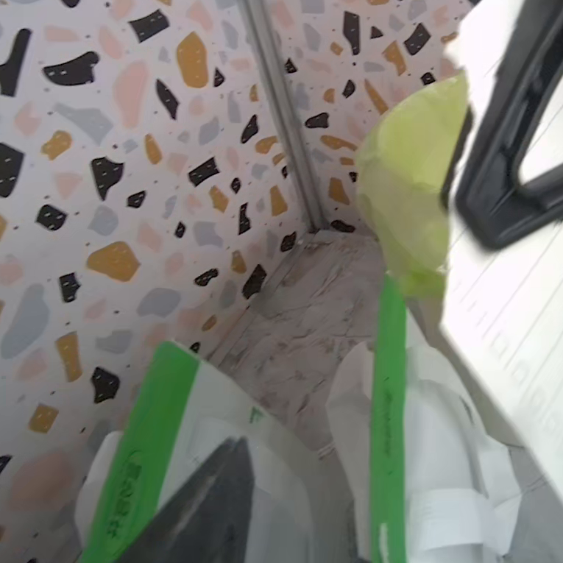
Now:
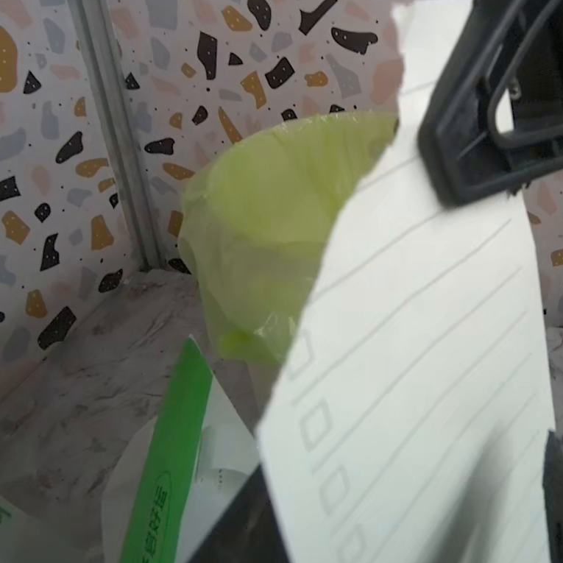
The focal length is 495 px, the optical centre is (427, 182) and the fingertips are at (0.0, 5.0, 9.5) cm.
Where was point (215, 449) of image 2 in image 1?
[418, 364]
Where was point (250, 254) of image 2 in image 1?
[424, 201]
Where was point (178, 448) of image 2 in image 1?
[394, 360]
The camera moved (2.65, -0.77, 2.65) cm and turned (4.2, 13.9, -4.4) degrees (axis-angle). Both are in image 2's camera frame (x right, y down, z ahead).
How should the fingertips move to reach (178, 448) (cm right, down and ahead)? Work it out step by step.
Same point in image 1: (394, 360)
Lens distortion: small
Corrected for the turn = (394, 360) rotated by (-4.2, -13.9, 4.4) degrees = (249, 405)
Shift in x = 249 - 178 = 71 px
Pixels from centre = 249 - 427 = -178 px
Depth = (focal length × move right - pixels from centre × move ahead) / shift = (495 × 2.65 - (-178) × 2.65) / 71 = (1311.75 - (-471.7)) / 71 = 1783.45 / 71 = 25.1 cm
Right of the camera ≈ -12.6 cm
Down from the camera ≈ 12.6 cm
From the fingertips = (right, down, depth) - fingertips = (-12.6, 12.6, 25.1) - (0.0, 5.0, 9.5) = (-12.6, 7.6, 15.6) cm
Between the fingers? no
